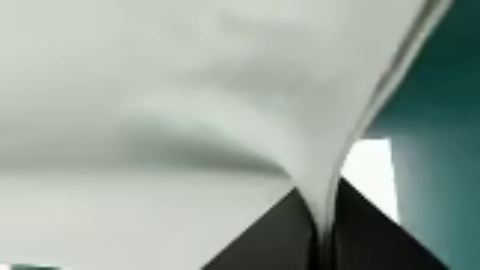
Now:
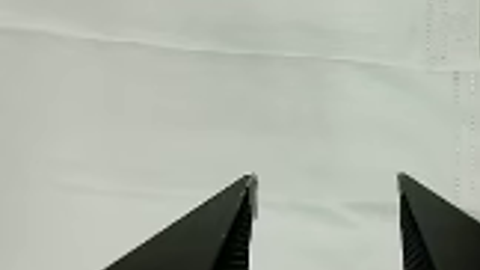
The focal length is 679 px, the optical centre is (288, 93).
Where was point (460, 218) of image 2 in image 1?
on the gripper
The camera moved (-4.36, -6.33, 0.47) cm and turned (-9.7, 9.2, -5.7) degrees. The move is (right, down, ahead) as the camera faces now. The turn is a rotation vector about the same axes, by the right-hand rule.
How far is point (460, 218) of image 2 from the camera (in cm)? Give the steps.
In image 1: it moves with the camera, so can't triangulate
Depth by eye: about 13.8 cm
